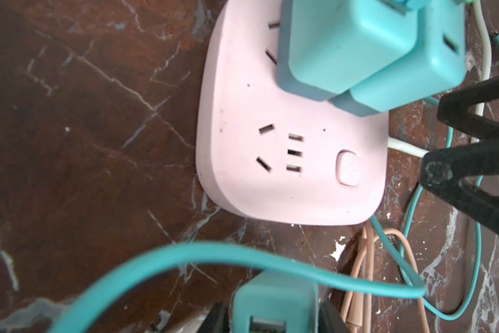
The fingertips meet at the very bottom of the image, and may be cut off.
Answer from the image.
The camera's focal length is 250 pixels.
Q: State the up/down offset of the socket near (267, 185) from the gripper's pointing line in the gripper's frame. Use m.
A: up: 0.040
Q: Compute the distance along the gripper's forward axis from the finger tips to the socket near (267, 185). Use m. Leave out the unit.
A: 0.025
